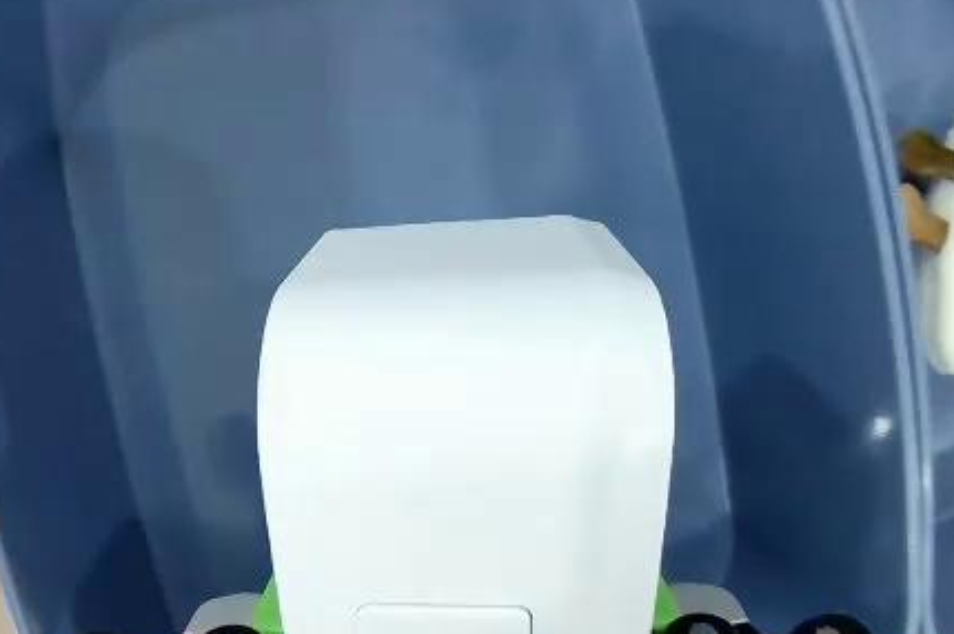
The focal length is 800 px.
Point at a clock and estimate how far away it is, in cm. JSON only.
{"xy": [464, 440], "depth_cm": 8.5}
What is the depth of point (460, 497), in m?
0.087
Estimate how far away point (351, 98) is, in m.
0.229
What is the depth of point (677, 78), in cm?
22.7
